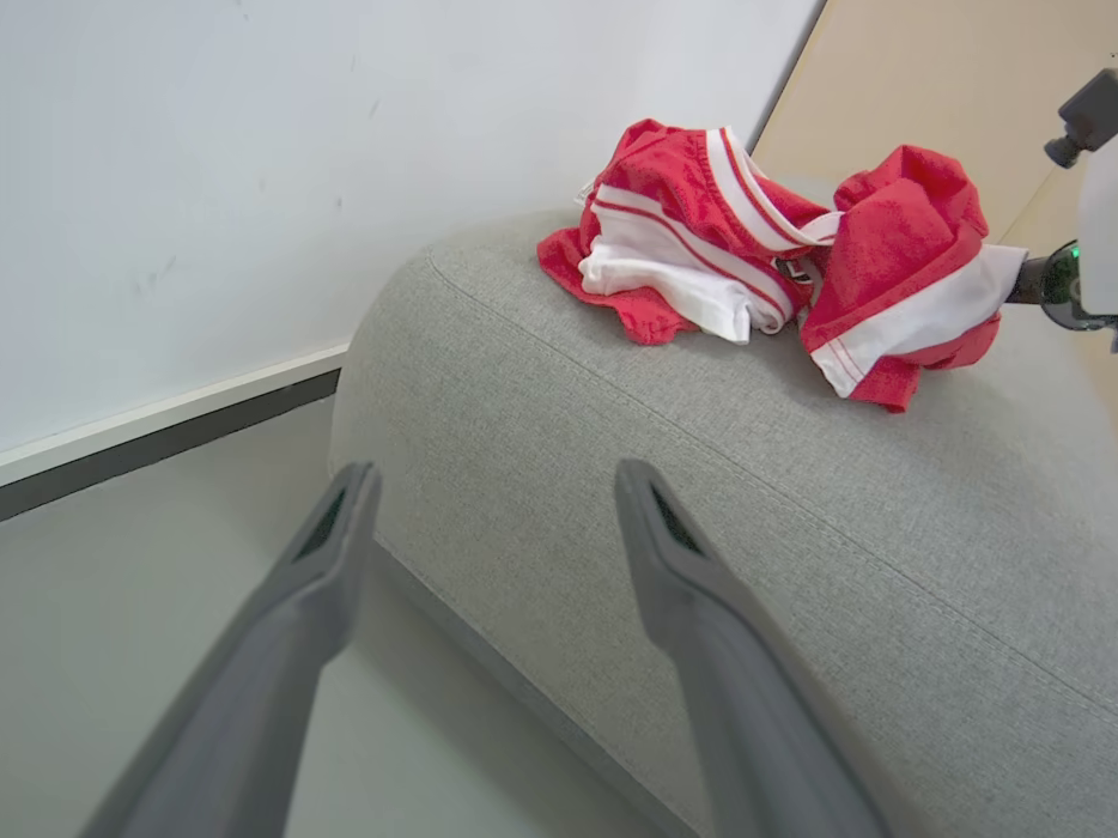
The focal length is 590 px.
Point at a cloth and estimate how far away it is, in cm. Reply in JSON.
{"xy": [703, 249], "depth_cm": 33.9}
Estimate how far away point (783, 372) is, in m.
0.342
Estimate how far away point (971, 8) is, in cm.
112.9
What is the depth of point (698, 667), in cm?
7.3
